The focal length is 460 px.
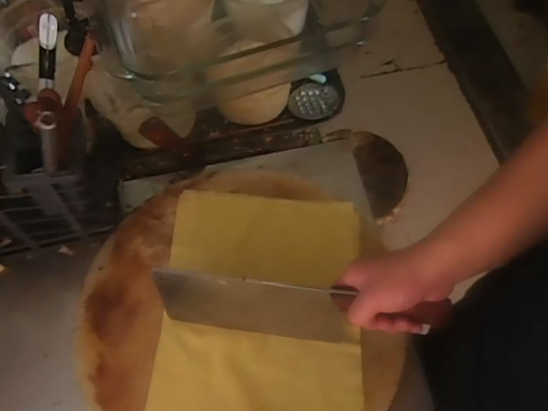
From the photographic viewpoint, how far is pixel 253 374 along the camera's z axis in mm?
560

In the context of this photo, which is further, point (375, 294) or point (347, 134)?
point (347, 134)

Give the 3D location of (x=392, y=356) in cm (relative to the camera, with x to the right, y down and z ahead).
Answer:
(14.8, 18.9, 57.8)

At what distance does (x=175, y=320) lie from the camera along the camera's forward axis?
0.609 metres

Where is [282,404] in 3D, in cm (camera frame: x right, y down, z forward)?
(1.0, 23.6, 54.5)

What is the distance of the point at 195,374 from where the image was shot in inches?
22.17

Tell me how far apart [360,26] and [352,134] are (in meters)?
0.769

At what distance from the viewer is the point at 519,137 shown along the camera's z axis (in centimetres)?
197.9

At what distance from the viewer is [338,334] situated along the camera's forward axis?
583mm

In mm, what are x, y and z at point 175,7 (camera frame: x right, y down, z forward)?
(-156, -314, 736)

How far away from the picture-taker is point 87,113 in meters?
0.772

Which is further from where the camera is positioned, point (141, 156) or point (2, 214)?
point (141, 156)

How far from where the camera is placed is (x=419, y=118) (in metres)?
1.951

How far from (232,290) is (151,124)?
0.276m

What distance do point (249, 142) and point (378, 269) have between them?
373 millimetres

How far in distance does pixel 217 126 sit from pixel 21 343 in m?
0.438

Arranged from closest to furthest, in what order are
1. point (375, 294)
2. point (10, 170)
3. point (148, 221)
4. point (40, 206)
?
1. point (375, 294)
2. point (10, 170)
3. point (40, 206)
4. point (148, 221)

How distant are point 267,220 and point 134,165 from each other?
241 mm

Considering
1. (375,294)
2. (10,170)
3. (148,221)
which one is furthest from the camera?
(148,221)

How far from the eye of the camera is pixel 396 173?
1.318m

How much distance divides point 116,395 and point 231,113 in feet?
1.428

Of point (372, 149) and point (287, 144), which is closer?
point (287, 144)

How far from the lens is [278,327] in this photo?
59.5cm
